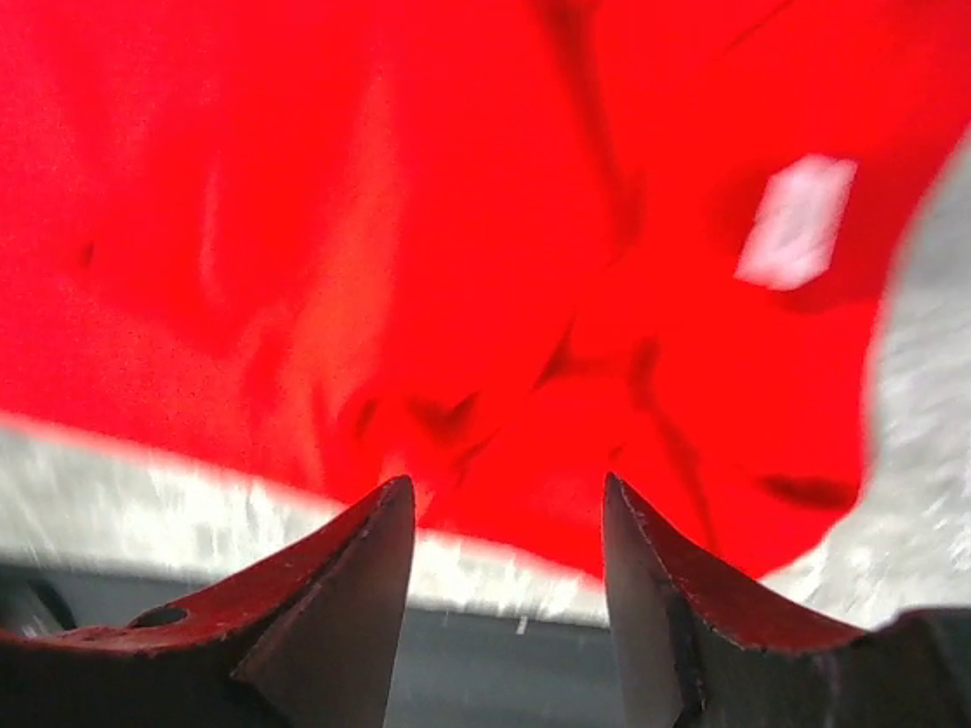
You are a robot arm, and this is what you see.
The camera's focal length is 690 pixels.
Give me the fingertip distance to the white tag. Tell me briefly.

roughly 90 mm

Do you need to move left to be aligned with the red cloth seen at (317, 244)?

yes

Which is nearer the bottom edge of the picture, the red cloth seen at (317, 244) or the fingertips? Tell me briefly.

The fingertips are closer to the bottom edge than the red cloth seen at (317, 244).

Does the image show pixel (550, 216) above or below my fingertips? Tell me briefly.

In the image, pixel (550, 216) is above the fingertips.

